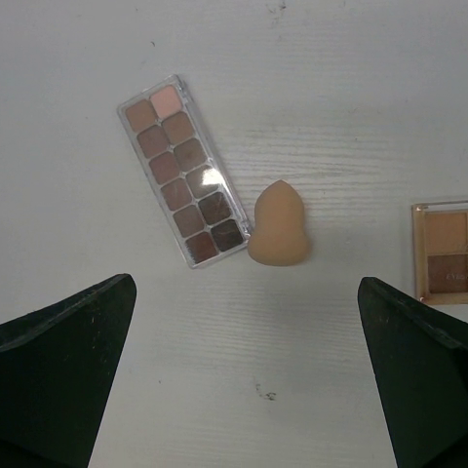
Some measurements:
**Question:** With a barrier placed midway between the peach sponge at (280, 226) and the long eyeshadow palette at (182, 172), which side of it in the image, left or right, would the arm reach to grab the peach sponge at (280, 226)?
A. left B. right
**Answer:** B

**Question:** Seen by the camera, which item is not farther right, the peach sponge at (280, 226) or the long eyeshadow palette at (182, 172)?
A. the peach sponge B. the long eyeshadow palette
**Answer:** B

